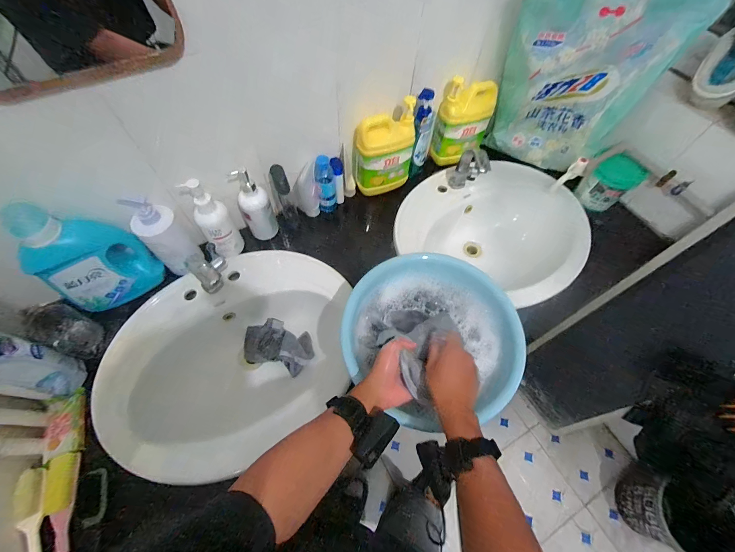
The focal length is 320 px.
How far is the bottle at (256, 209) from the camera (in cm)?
76.1
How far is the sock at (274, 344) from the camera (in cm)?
78.7
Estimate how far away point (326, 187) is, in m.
0.806
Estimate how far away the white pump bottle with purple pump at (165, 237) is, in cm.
70.0
